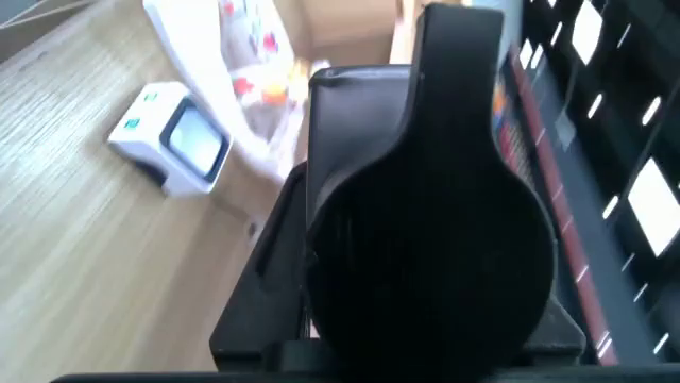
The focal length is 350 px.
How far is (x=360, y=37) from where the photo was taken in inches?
35.38

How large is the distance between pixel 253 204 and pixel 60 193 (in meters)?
0.33

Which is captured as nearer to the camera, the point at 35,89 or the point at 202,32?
the point at 35,89

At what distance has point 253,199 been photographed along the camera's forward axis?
631 mm

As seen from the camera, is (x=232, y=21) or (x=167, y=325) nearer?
(x=167, y=325)

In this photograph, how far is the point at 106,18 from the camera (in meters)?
0.37

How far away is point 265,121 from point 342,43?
404mm

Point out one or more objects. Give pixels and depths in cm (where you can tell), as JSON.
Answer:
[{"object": "scanner", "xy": [174, 138], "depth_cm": 38.3}, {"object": "box", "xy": [354, 119]}]

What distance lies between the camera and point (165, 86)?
0.40 m

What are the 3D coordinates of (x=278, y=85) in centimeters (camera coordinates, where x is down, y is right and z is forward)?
(-15.8, -9.3, 53.1)

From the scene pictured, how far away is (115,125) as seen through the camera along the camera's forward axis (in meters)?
0.37

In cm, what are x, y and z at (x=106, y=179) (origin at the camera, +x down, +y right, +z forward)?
(-1.0, -24.3, 36.0)

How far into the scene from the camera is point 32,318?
289 mm

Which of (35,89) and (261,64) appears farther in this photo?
(261,64)

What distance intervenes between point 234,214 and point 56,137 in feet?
0.94

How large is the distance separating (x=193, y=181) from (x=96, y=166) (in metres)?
0.10

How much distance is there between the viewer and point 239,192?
591mm

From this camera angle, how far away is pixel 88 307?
333 millimetres
